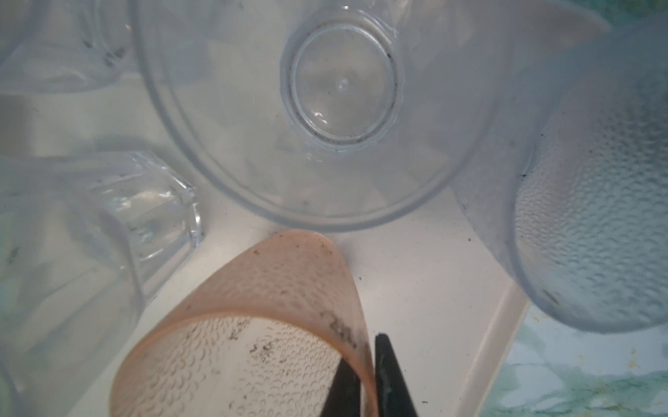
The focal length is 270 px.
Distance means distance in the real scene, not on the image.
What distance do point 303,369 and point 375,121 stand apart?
111 millimetres

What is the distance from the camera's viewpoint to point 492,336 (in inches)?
6.21

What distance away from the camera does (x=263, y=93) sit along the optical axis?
126 millimetres

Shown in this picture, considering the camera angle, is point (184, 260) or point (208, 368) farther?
point (184, 260)

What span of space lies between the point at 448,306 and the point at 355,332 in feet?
0.339

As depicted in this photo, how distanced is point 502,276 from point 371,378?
11.8 cm

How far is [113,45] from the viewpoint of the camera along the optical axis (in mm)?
125

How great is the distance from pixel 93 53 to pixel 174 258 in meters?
0.095

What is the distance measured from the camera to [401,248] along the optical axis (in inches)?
5.77

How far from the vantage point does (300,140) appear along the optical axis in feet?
0.432

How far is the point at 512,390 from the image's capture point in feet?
0.582

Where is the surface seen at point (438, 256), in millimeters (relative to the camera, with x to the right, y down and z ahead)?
(61, 26, 147)

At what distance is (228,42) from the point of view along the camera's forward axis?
121 mm

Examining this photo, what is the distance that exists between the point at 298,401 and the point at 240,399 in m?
0.022

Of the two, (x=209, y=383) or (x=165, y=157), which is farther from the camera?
(x=165, y=157)

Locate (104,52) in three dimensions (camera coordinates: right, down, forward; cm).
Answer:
(-9.9, -6.4, 12.6)

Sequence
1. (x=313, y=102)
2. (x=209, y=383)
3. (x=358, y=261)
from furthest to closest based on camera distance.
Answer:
(x=358, y=261), (x=313, y=102), (x=209, y=383)

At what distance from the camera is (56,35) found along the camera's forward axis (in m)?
0.125

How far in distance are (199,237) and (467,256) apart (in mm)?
148

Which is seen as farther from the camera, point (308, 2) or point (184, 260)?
point (184, 260)

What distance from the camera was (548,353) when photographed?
0.548ft

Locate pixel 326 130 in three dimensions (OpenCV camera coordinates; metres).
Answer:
(-0.003, -0.036, 0.129)

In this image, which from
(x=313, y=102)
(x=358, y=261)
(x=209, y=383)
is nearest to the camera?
(x=209, y=383)
